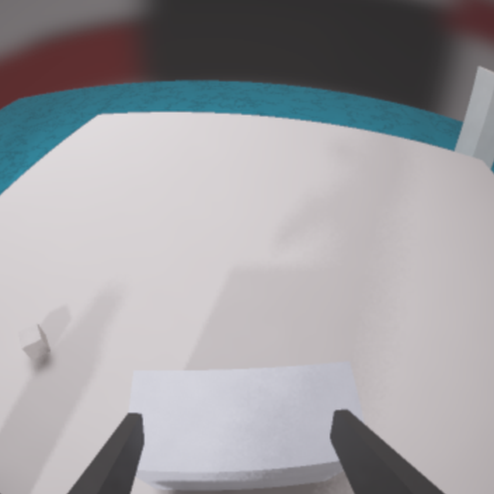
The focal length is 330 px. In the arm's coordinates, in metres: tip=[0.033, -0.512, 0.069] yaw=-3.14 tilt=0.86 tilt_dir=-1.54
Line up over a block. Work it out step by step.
Block: at (240, 425)
Where the gripper would land if it went straight down: (236, 452)
Gap right in the picture ≈ 0.002 m
Gap up in the picture ≈ 0.014 m
Picture right, in the arm's axes = (cos(yaw), sin(yaw)) = (cos(-3.14), sin(-3.14)) = (-1.000, -0.002)
Picture up, in the arm's axes = (-sin(yaw), cos(yaw)) = (0.002, -1.000)
Move = gap right * picture right + gap up * picture up = 0.002 * (-1.000, -0.002) + 0.014 * (0.002, -1.000) = (-0.002, -0.014) m
Goal = tip + move = (0.033, -0.512) + (-0.002, -0.014) = (0.031, -0.526) m
Distance to move = sqrt((-0.002)^2 + (-0.014)^2) = 0.014 m
Lined up to begin with (within 0.02 m)? 0.014 < 0.02, so yes
